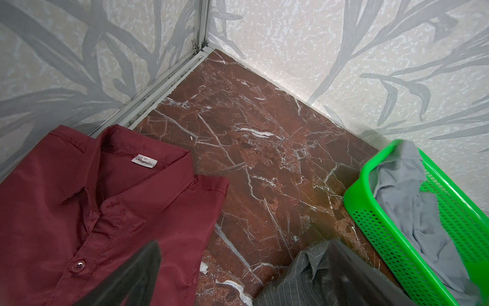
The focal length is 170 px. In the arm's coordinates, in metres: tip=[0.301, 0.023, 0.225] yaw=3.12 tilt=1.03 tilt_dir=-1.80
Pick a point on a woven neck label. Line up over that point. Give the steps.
Woven neck label: at (141, 160)
Going straight down, the gripper lands at: (200, 257)
Offset right in the picture ≈ -0.110 m
Offset up in the picture ≈ 0.131 m
Picture right, in the arm's axes = (cos(yaw), sin(yaw)) = (cos(3.12), sin(3.12)) = (-1.000, 0.022)
Picture up, in the arm's axes = (-sin(yaw), cos(yaw)) = (-0.022, -1.000)
Move = offset right · picture right + offset up · picture up = -0.110 · (-1.000, 0.022) + 0.131 · (-0.022, -1.000) = (0.107, -0.133) m
Goal = tip + move = (0.301, 0.023) + (0.107, -0.133) = (0.408, -0.110) m
Length of the move = √(0.107² + (-0.133)²) = 0.171 m
Lined up already (within 0.02 m)? 0.171 ≥ 0.02, so no
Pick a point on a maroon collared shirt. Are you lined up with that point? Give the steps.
Maroon collared shirt: at (85, 204)
Going straight down, the gripper lands at: (200, 257)
Offset right in the picture ≈ -0.156 m
Offset up in the picture ≈ 0.058 m
Picture right, in the arm's axes = (cos(yaw), sin(yaw)) = (cos(3.12), sin(3.12)) = (-1.000, 0.022)
Picture up, in the arm's axes = (-sin(yaw), cos(yaw)) = (-0.022, -1.000)
Move = offset right · picture right + offset up · picture up = -0.156 · (-1.000, 0.022) + 0.058 · (-0.022, -1.000) = (0.155, -0.061) m
Goal = tip + move = (0.301, 0.023) + (0.155, -0.061) = (0.456, -0.038) m
Length of the move = √(0.155² + (-0.061)²) = 0.167 m
Lined up (within 0.02 m)? 0.167 ≥ 0.02, so no
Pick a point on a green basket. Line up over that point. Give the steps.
Green basket: at (398, 253)
Going straight down, the gripper lands at: (200, 257)
Offset right in the picture ≈ 0.357 m
Offset up in the picture ≈ 0.004 m
Picture right, in the arm's axes = (cos(yaw), sin(yaw)) = (cos(3.12), sin(3.12)) = (-1.000, 0.022)
Picture up, in the arm's axes = (-sin(yaw), cos(yaw)) = (-0.022, -1.000)
Move = offset right · picture right + offset up · picture up = 0.357 · (-1.000, 0.022) + 0.004 · (-0.022, -1.000) = (-0.357, 0.004) m
Goal = tip + move = (0.301, 0.023) + (-0.357, 0.004) = (-0.056, 0.027) m
Length of the move = √((-0.357)² + 0.004²) = 0.357 m
Lined up already (within 0.02 m)? 0.357 ≥ 0.02, so no
